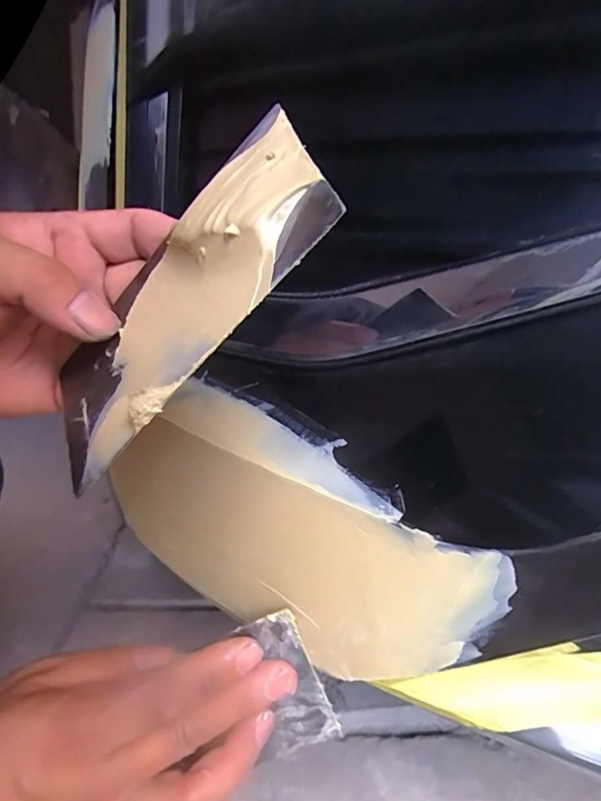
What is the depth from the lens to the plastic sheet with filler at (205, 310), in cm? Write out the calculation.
Edges: (313, 160), (67, 441)
Actual span across the view ≈ 12.9 cm
Apparent span = √((313 - 67)² + (441 - 160)²) = 373 px
Focal length ≈ 490 px
Distance = focal length · actual span / apparent span = 490 · 12.9 / 373 = 16.9 cm
